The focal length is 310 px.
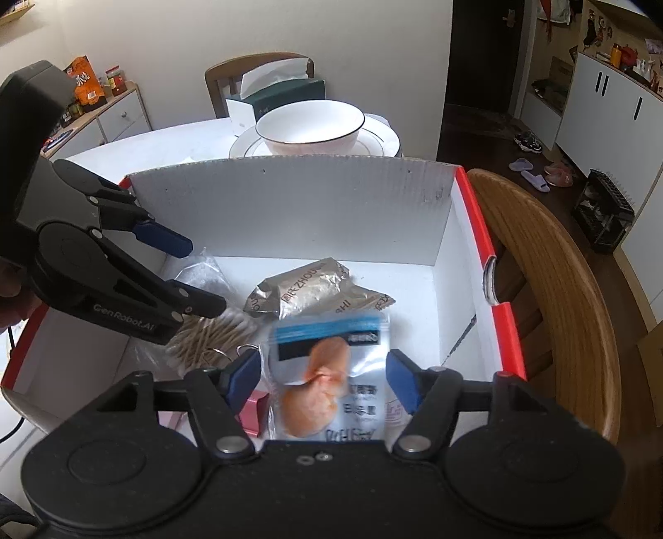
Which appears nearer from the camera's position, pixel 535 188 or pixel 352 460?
pixel 352 460

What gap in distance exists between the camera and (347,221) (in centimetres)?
24.6

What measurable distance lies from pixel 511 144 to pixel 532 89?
0.657 metres

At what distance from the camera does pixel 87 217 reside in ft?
0.438

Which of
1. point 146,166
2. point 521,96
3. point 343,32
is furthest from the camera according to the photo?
point 521,96

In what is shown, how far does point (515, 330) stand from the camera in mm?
114

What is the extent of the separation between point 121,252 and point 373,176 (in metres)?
0.171

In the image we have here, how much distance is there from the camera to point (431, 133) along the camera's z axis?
114.1cm

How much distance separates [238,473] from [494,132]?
2722 millimetres

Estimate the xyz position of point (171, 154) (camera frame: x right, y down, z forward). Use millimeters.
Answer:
(-273, -229, 465)

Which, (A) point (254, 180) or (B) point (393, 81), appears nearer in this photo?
(A) point (254, 180)

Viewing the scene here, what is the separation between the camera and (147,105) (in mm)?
1055

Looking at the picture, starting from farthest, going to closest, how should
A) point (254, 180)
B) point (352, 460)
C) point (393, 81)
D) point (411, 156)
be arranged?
point (411, 156), point (393, 81), point (254, 180), point (352, 460)

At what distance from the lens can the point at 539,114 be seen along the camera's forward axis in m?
1.785

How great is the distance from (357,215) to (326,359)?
13.4 centimetres

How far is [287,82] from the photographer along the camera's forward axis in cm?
42.6

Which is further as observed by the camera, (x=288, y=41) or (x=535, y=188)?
(x=535, y=188)

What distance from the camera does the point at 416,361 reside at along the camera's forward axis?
0.221 m

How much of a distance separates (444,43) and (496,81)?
6.115ft

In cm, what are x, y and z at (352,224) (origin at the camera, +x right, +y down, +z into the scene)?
(2.2, -4.8, 24.8)

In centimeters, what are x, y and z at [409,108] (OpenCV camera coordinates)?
(33.7, -70.2, 106.4)

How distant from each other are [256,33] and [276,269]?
1091 mm

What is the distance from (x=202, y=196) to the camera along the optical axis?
24.0 centimetres
